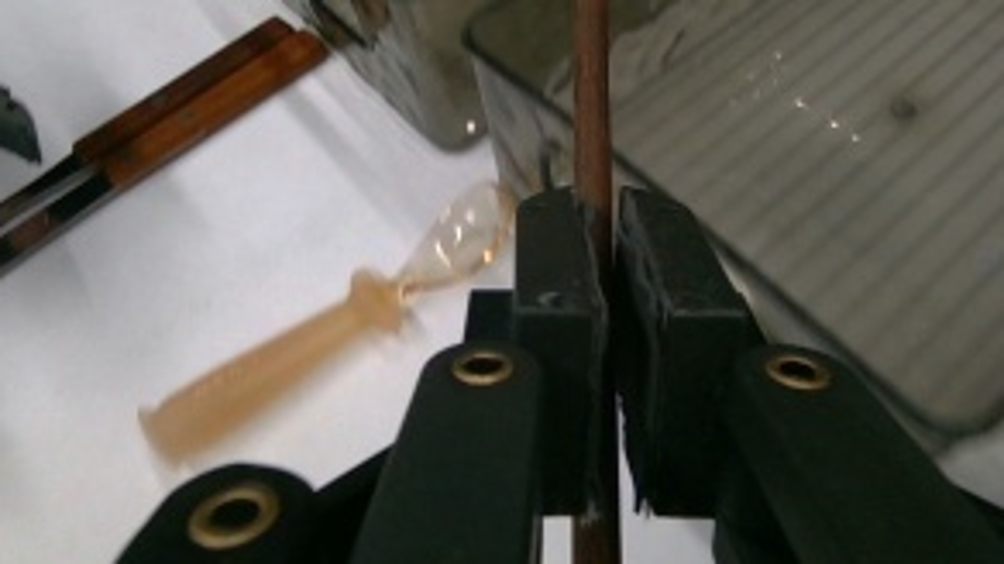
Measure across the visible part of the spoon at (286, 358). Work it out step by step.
Real span ≈ 13.0 cm
Edge pixels: (156, 447), (512, 206)
Apparent span = √((512 − 156)² + (447 − 206)²) = 430 px
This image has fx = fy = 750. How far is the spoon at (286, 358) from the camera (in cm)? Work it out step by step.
Depth = focal length × real span / apparent span = 750 × 13.0 / 430 = 22.7 cm
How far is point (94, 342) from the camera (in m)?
0.251
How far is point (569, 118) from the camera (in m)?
0.182
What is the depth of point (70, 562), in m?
0.211
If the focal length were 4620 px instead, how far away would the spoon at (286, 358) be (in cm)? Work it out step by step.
Depth = focal length × real span / apparent span = 4620 × 13.0 / 430 = 139.7 cm
